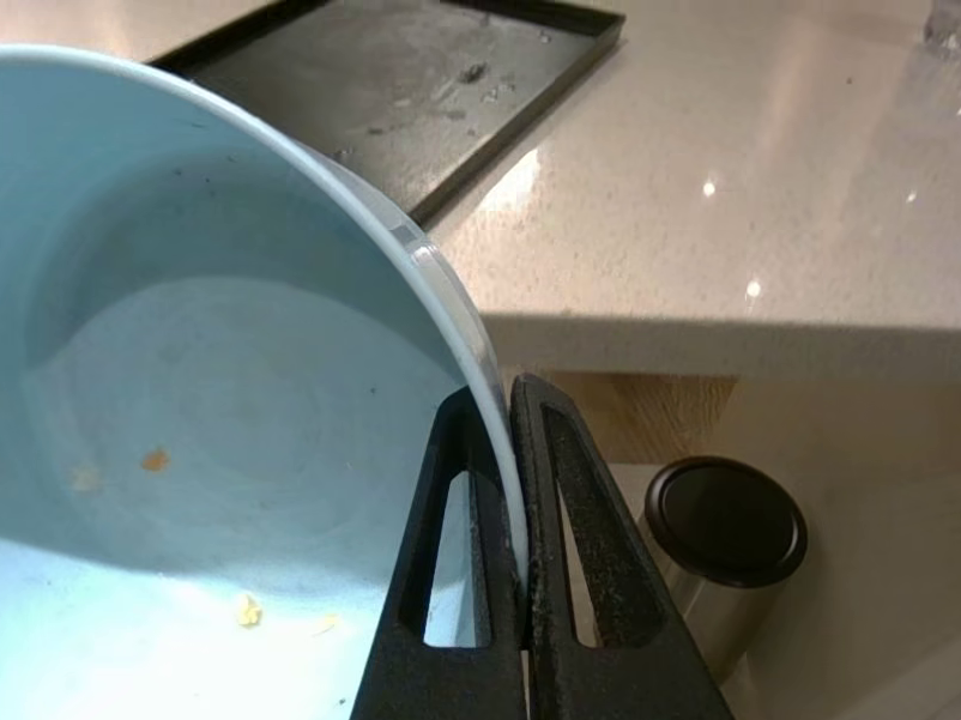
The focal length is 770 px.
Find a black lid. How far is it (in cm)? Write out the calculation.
Position in the image: (724, 516)
Opposite edges: (648, 488), (804, 555)
Span in the image = √((804 - 648)² + (555 - 488)²) = 170 px
True span ≈ 20.3 cm
Depth = focal length × true span / span in the image = 770 × 20.3 / 170 = 91.9 cm
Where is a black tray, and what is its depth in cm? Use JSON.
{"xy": [405, 85], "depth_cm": 54.4}
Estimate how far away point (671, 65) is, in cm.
60.3
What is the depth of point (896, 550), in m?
0.833
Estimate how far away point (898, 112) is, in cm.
57.2
